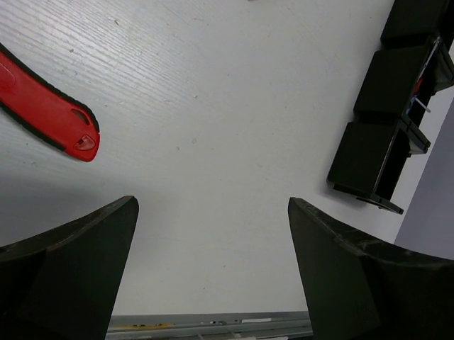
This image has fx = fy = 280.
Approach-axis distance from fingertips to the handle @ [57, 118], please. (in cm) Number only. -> 7.6
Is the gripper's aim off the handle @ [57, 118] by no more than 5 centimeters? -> no
